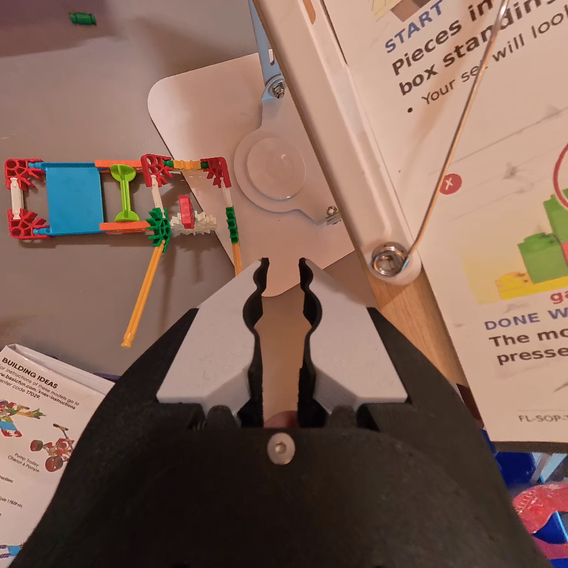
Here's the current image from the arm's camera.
Between pixel x=238, y=487 and pixel x=6, y=377, the object deeper in the scene is pixel x=6, y=377.
The range from the camera to pixel x=301, y=537 is 3.9 cm.
The distance between the lens and pixel x=491, y=10 is 6.7 cm.
The distance between the lens and pixel x=280, y=87 is 22.7 cm.
The straight-line distance between pixel x=280, y=87 and pixel x=10, y=0 is 22.1 cm.
Looking at pixel x=556, y=173 and pixel x=10, y=0, the one further back is pixel x=10, y=0.
